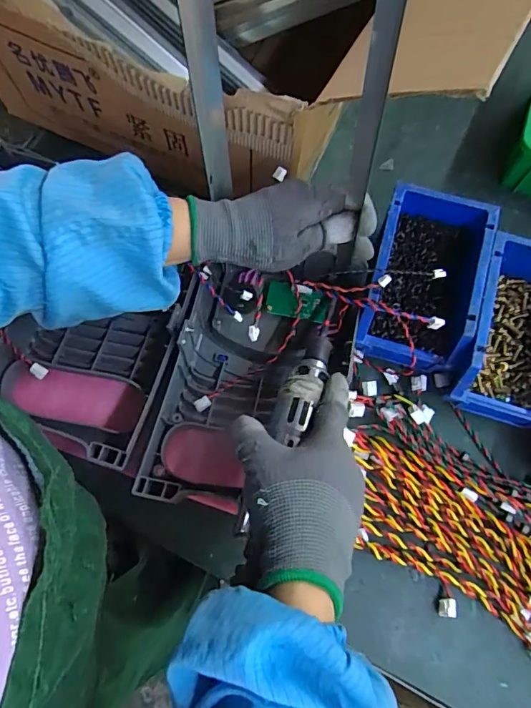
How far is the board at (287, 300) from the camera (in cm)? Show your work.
Edges: (264, 295), (327, 309)
Physical size: about 6.3 cm
Size in pixels = sqrt((327 - 264)^2 + (309 - 295)^2) = 65 px
Focal length: about 460 px
Depth = focal length * physical size / size in pixels = 460 * 6.3 / 65 = 44.6 cm
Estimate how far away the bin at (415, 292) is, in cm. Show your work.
Edges: (445, 193), (405, 365)
Physical size: about 17.4 cm
Size in pixels = sqrt((445 - 405)^2 + (365 - 193)^2) = 177 px
Depth = focal length * physical size / size in pixels = 460 * 17.4 / 177 = 45.2 cm
